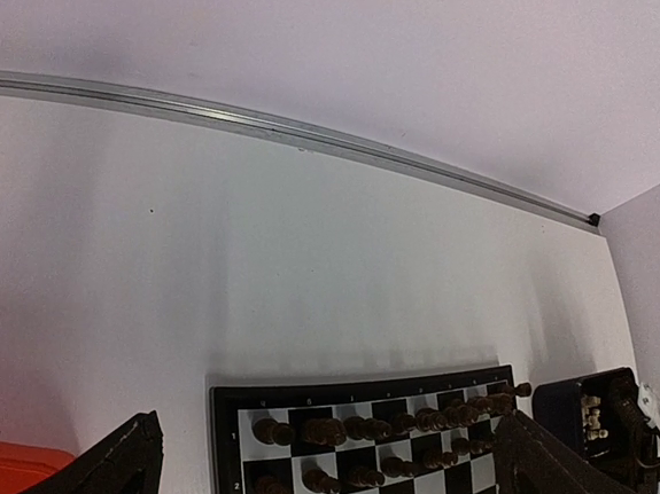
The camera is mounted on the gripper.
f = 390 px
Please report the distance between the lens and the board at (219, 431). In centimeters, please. 21.0 centimeters from the camera.
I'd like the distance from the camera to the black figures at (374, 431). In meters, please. It's about 0.218 meters away.
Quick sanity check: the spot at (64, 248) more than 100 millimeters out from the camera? yes
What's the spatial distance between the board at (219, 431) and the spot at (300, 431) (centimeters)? Roughly 5.1 centimeters.
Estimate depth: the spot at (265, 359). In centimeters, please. About 25.5 centimeters.
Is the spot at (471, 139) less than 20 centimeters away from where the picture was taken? no
